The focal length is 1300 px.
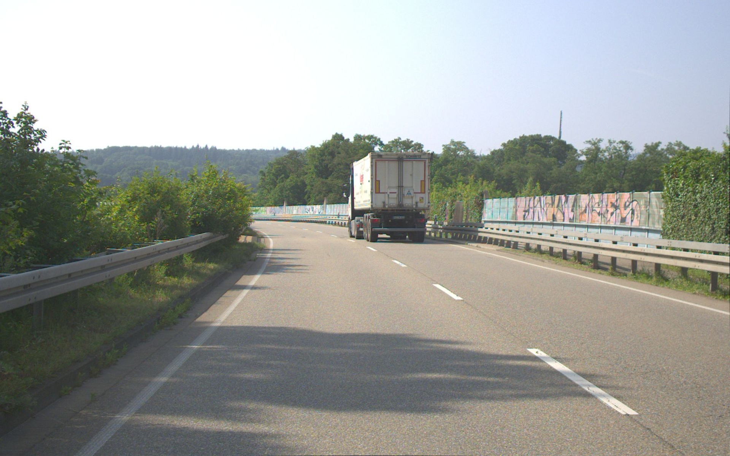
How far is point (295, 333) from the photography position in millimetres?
16066

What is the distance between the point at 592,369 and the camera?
12.6 meters

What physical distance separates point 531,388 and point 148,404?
3.32 metres

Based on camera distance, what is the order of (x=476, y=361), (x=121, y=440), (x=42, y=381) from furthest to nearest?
(x=476, y=361)
(x=42, y=381)
(x=121, y=440)

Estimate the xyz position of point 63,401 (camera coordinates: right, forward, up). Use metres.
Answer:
(-2.33, 10.14, -1.38)

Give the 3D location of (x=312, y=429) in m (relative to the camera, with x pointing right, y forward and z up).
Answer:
(-0.35, 9.05, -1.43)

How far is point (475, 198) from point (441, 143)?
81.7ft

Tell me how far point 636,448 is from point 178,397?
389cm

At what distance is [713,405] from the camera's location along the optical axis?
34.0 ft

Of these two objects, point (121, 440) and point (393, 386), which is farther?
point (393, 386)

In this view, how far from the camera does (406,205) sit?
54.5 m

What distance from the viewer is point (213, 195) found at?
3048 cm

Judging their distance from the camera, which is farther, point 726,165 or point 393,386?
point 726,165

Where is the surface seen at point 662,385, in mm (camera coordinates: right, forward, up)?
(2651, 11526, -1429)

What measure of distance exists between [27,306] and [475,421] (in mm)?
4156

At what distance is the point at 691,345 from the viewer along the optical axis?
1493cm

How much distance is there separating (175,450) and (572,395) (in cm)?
388

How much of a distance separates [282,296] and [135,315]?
675 cm

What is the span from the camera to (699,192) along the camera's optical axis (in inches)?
1408

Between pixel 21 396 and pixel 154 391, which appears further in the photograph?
pixel 154 391

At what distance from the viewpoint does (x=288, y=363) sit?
13.0 meters

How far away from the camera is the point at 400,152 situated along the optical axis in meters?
54.3

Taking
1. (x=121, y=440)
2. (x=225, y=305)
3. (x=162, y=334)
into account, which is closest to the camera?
(x=121, y=440)
